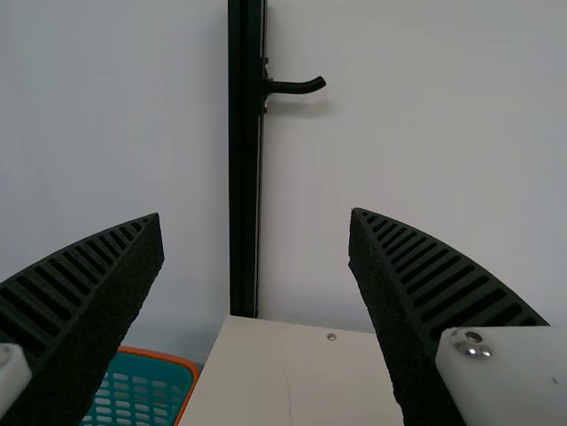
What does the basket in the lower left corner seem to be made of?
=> It looks like it's made of plastic.
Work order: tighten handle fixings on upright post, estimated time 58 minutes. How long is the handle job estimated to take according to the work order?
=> 58 minutes
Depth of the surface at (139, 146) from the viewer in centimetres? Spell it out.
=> Fifty-three centimetres.
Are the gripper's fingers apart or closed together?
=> Open, held apart.
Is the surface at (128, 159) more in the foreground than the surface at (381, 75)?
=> No.
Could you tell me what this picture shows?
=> Two black ribbed gripper fingers reach toward a pale flat surface, with a teal basket at the lower left and a dark post with a small handle against a white background.
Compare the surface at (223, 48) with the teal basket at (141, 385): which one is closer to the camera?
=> The surface at (223, 48).
